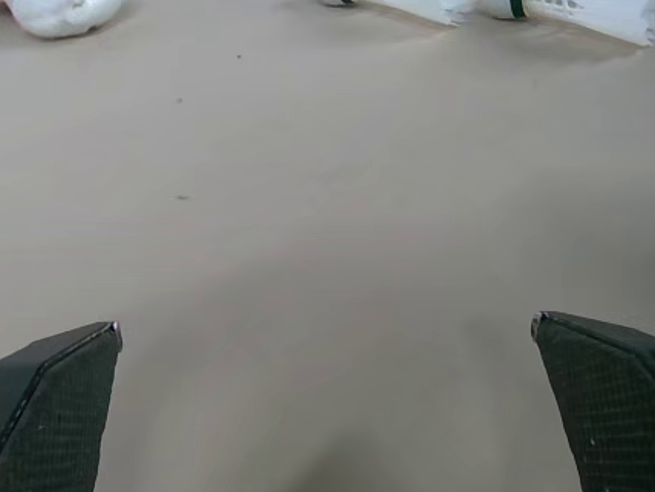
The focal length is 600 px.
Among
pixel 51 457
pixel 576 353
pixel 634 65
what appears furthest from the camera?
pixel 634 65

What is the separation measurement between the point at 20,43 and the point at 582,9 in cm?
28.5

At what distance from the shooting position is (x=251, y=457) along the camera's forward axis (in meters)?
0.121

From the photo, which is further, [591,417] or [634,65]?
[634,65]

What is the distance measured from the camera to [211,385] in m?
0.134

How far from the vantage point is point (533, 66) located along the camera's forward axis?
0.283 metres

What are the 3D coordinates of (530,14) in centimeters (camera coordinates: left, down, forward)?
(-9.7, -11.0, 30.0)

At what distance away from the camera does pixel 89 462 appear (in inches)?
3.18

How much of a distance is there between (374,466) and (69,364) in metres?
0.068

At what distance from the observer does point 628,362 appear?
0.077m

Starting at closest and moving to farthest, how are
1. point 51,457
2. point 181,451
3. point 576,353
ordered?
point 51,457
point 576,353
point 181,451

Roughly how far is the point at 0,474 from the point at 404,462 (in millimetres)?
83

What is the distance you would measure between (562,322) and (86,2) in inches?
11.56

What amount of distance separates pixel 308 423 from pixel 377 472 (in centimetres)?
1.8

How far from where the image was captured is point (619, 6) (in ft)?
0.885

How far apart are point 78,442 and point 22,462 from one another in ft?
0.055

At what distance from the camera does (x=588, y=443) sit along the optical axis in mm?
85

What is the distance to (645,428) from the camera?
7.2 centimetres

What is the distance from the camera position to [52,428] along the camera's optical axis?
0.070m

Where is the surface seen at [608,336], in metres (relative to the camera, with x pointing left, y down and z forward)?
(-0.038, 0.012, 0.084)

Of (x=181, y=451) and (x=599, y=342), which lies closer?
(x=599, y=342)

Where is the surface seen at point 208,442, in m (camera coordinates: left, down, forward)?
(0.025, 0.041, 0.123)
